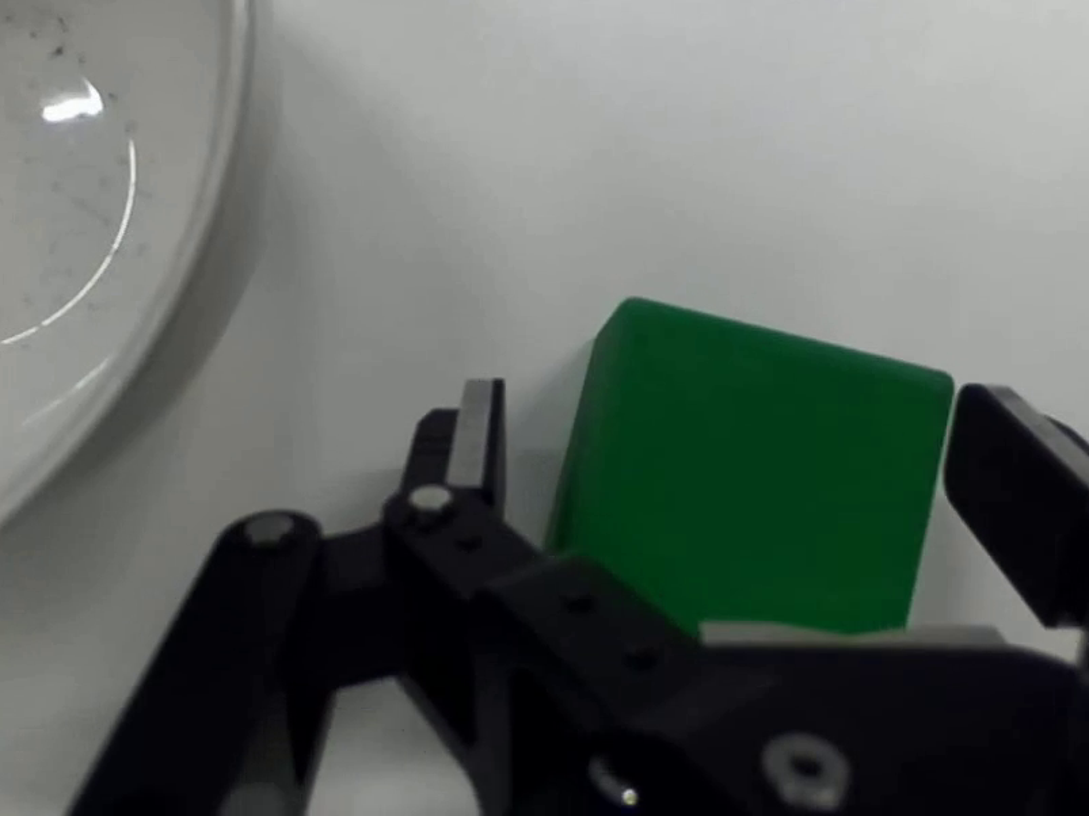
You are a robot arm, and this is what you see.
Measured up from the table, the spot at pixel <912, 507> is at 48mm.
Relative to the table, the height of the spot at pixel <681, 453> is 49mm.
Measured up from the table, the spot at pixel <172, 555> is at 0mm.
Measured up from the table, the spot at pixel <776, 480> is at 48mm.
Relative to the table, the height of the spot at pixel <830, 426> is 48mm.
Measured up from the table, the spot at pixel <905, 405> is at 48mm.
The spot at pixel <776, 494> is 48mm above the table.
